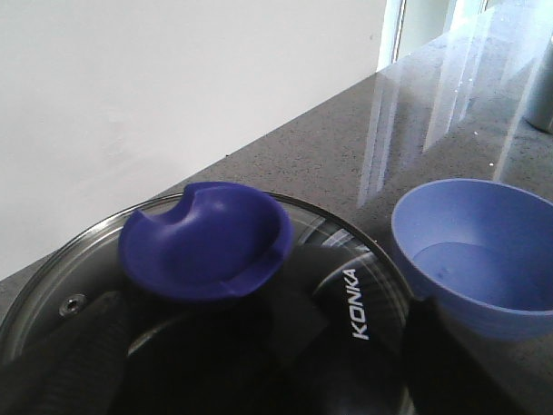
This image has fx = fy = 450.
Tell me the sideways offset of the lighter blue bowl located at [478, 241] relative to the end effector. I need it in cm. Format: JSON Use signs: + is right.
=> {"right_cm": 20}
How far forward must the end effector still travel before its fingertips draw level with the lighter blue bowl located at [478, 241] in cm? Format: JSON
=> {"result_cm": 28}
